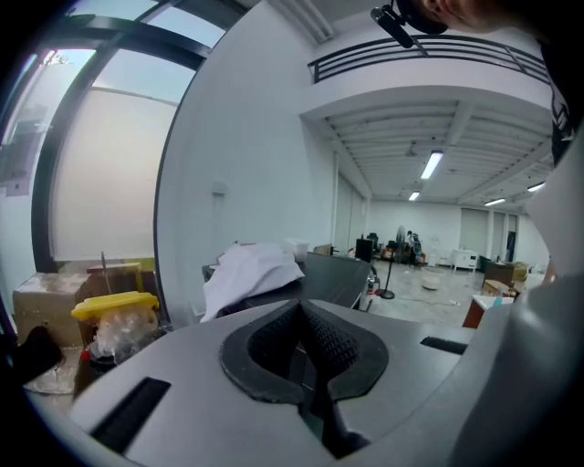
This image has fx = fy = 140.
Locate the white cloth and estimate the distance from the camera (feet). Format: JSON
Answer:
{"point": [251, 274], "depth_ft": 1.1}
